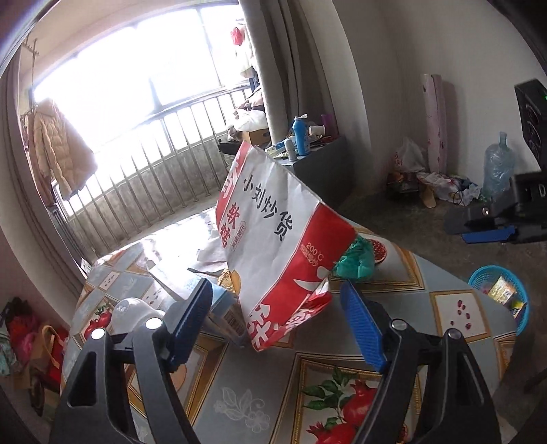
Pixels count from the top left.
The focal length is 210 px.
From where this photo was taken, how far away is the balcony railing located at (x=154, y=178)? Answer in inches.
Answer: 73.7 in
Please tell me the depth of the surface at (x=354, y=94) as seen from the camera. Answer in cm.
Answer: 101.1 cm
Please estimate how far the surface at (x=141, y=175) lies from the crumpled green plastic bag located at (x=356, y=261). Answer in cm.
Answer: 222.2 cm
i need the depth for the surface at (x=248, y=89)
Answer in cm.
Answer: 191.8 cm
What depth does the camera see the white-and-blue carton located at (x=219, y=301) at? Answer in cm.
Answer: 16.3 cm
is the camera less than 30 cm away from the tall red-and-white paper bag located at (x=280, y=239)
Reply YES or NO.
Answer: YES
